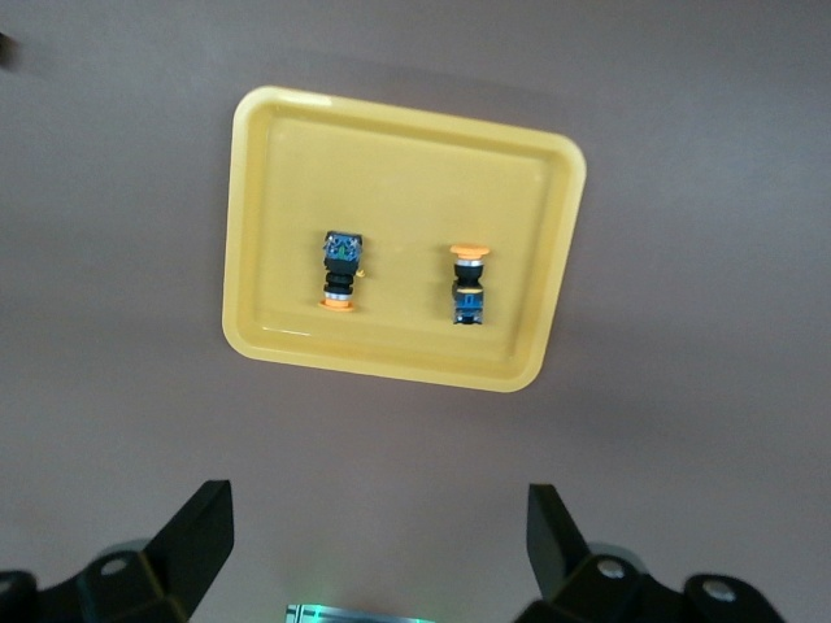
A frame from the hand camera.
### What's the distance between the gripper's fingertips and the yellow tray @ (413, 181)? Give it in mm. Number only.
386

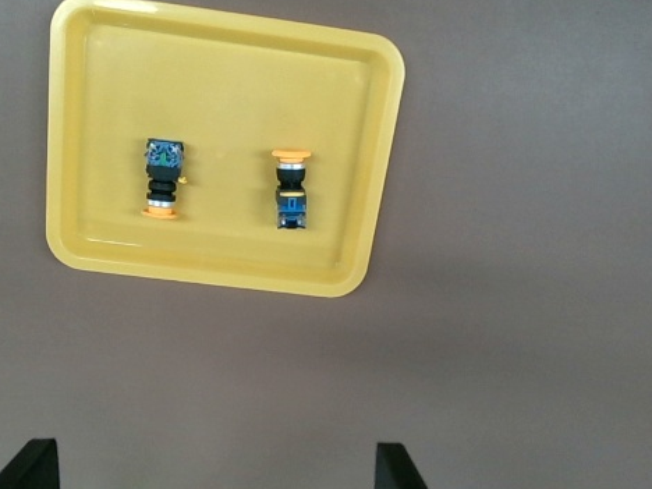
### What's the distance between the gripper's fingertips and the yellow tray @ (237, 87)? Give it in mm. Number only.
441

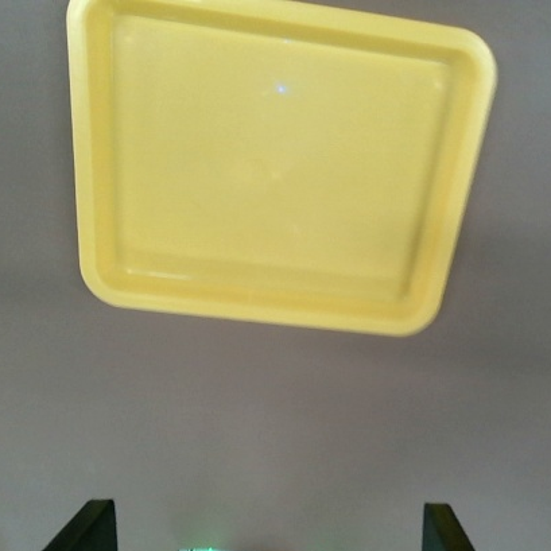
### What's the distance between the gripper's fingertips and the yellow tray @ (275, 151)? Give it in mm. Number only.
359

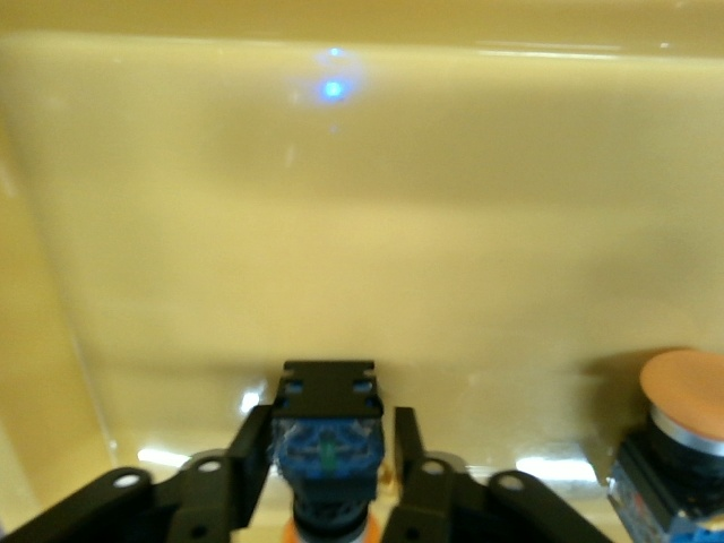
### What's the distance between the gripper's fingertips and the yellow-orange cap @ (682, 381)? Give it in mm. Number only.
123

